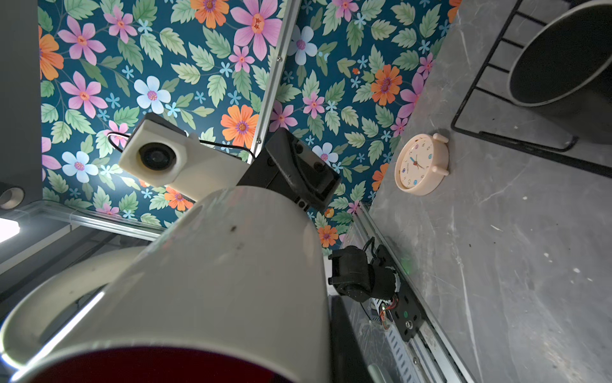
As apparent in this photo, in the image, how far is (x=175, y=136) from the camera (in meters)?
0.151

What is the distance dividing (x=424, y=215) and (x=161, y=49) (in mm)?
749

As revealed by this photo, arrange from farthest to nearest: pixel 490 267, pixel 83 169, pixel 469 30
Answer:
pixel 83 169 > pixel 469 30 > pixel 490 267

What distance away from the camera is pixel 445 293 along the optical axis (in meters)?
0.361

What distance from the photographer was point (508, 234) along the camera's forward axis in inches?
11.59

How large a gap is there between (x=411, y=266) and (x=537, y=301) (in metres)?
0.216

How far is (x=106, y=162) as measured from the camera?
632 millimetres

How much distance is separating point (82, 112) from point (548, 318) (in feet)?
3.342

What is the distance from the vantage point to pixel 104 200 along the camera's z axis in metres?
0.664

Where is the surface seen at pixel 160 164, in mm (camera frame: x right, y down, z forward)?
(-115, -14, 153)

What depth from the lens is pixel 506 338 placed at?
0.877ft

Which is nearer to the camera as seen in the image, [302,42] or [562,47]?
[562,47]

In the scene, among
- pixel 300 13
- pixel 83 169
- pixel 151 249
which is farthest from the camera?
pixel 83 169

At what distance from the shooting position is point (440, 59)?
542mm

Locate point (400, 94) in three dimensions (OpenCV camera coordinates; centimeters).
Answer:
(24.3, -25.8, 65.8)

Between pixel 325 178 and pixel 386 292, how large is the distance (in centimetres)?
37.2

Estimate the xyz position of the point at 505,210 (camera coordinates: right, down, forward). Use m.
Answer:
(0.263, 0.035, 0.307)

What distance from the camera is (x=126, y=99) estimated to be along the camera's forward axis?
0.584 meters

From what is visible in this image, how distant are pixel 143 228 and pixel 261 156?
0.756 m

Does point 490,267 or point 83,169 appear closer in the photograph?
point 490,267

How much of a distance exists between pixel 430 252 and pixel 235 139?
58.2cm

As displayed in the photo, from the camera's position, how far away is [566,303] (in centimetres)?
22.5

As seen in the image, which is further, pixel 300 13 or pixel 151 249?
pixel 300 13
